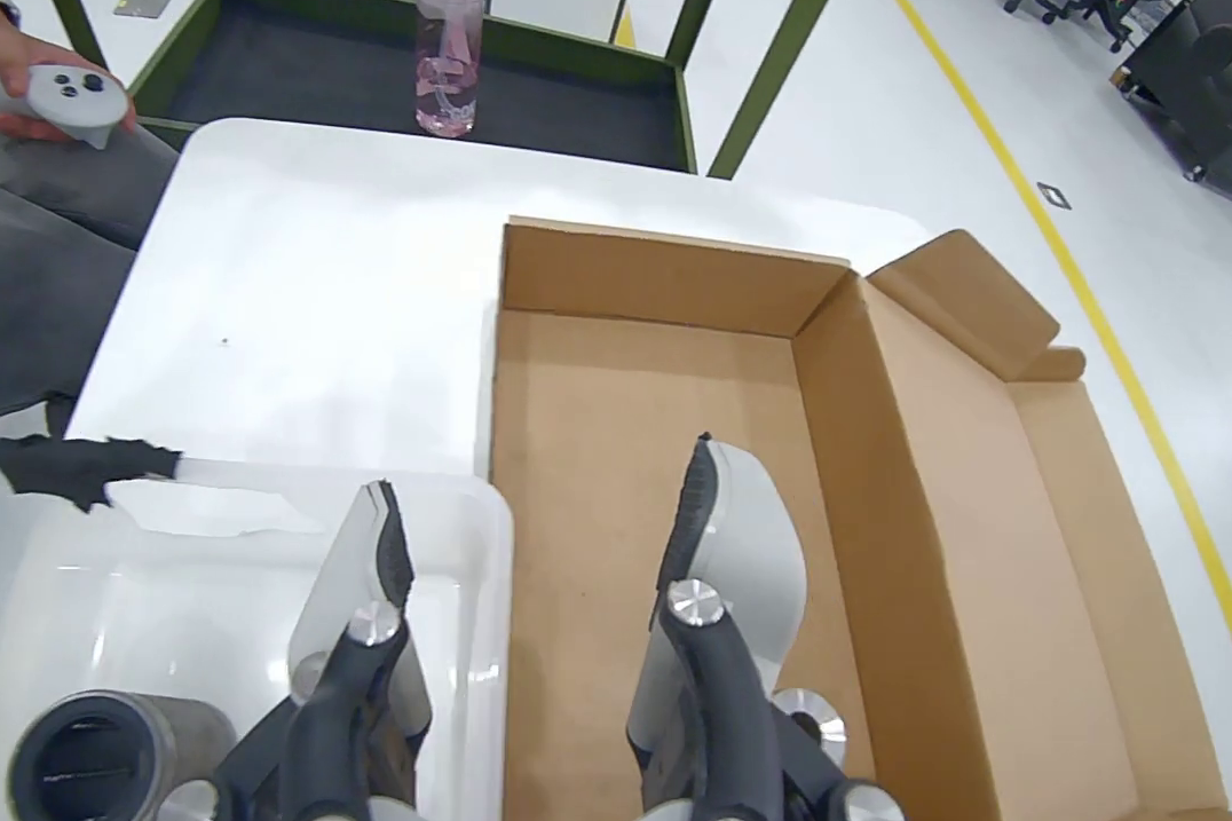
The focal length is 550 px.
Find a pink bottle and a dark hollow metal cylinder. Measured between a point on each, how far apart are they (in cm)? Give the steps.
Pink bottle: at (444, 36), depth ≈ 59.7 cm
Dark hollow metal cylinder: at (87, 773), depth ≈ 17.6 cm
Gap in the image plane ≈ 60.4 cm
Depth gap = 59.7 - 17.6 = 42.1 cm
Distance = sqrt(gap in the image plane^2 + depth gap^2) = sqrt(60.4^2 + 42.1^2) = 73.6 cm
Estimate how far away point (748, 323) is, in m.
0.365
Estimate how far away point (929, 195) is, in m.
1.570
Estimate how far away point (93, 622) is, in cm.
24.8
